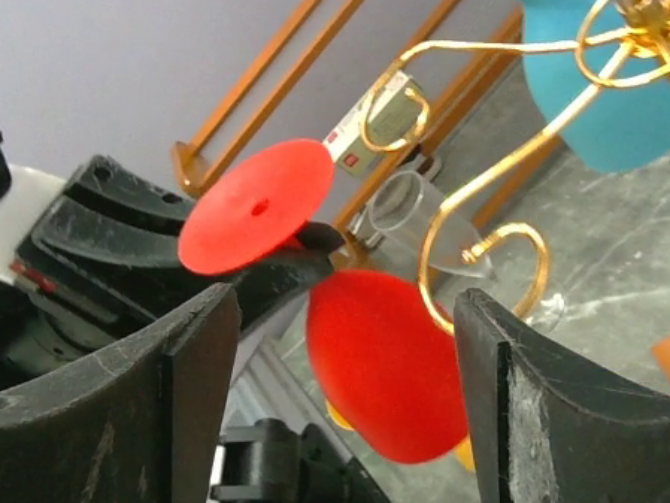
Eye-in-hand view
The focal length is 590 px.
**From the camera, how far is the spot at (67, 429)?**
7.0 cm

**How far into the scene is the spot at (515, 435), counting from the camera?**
8.4 cm

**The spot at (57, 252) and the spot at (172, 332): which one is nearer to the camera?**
the spot at (172, 332)

